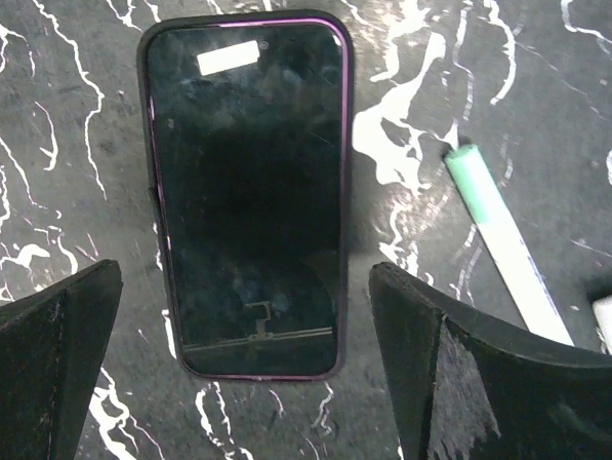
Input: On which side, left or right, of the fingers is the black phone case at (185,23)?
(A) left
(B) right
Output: A
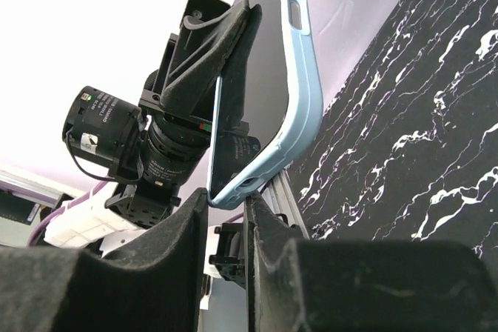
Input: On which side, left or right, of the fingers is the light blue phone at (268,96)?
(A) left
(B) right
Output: B
